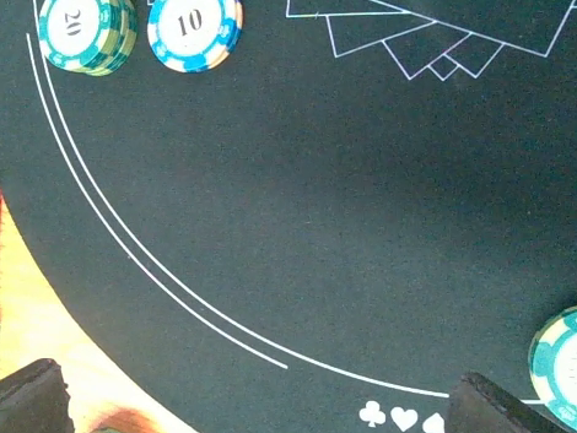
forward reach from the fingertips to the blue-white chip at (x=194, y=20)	5.4 in
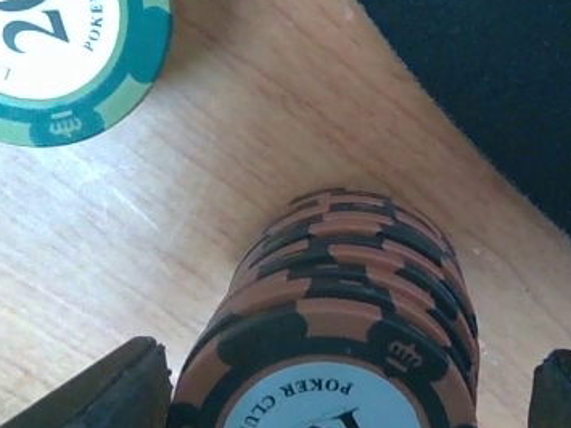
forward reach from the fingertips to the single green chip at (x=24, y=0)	0.6 in
